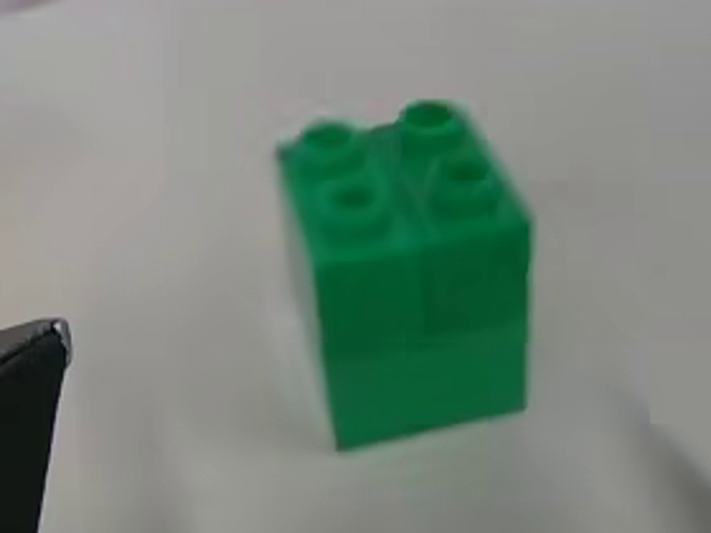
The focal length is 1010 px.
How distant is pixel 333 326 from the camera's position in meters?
0.134

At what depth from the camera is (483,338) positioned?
0.141 metres

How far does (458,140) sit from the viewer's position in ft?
0.473

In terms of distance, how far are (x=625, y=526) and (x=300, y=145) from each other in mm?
69

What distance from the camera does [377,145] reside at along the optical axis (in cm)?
14.7

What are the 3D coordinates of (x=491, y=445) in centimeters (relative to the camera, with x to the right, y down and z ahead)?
(2.0, 2.6, 14.6)

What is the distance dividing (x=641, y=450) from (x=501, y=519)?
23 millimetres

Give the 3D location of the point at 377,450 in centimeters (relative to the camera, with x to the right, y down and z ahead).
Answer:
(0.3, 2.7, 14.7)

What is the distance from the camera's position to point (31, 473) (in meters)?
0.088

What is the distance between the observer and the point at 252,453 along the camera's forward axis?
14.9 cm

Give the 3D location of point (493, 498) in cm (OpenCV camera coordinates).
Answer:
(1.9, 3.2, 13.9)

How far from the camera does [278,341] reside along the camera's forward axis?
0.549 ft

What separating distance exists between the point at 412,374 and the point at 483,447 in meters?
0.016

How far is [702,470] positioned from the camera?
139 millimetres

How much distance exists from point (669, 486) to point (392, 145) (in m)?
0.061

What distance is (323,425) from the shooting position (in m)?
0.152

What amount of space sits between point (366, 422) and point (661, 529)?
0.140 feet
